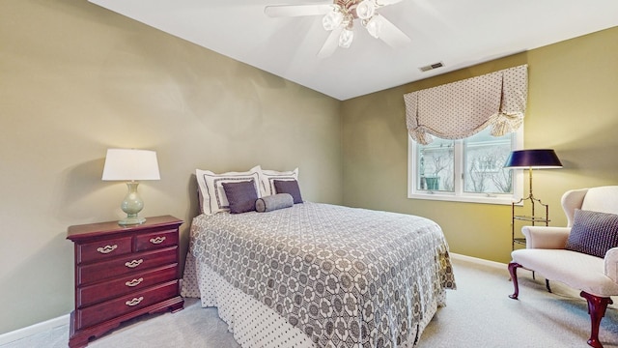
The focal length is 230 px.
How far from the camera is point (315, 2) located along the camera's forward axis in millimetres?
1900

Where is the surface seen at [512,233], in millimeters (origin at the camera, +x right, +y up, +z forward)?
(2403, -702, 2727)

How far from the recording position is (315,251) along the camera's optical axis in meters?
1.29

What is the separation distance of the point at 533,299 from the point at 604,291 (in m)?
0.76

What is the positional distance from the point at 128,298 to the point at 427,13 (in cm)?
342

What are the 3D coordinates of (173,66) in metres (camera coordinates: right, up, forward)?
(-1.43, 1.13, 2.43)

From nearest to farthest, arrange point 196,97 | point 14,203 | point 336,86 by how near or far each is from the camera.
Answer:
1. point 14,203
2. point 196,97
3. point 336,86

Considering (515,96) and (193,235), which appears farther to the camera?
(515,96)

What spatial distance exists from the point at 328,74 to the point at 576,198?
10.1 ft

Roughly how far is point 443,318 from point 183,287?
93.6 inches

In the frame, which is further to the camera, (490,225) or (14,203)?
(490,225)

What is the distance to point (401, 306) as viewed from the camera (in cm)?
136

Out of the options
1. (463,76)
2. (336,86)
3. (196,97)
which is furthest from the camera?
(336,86)

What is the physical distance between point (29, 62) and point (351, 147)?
3.95m

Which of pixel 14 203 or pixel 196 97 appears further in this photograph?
pixel 196 97

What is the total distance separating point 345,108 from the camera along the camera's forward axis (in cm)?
448

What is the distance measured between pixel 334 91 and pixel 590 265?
3552 mm

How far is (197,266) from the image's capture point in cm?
222

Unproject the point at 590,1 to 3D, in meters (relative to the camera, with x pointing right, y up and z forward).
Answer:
(2.32, 1.42, 1.90)

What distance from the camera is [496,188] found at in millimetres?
3006

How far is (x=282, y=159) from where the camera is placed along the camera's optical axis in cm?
351

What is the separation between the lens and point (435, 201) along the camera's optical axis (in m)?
3.42

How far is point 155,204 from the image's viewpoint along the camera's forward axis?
230 centimetres
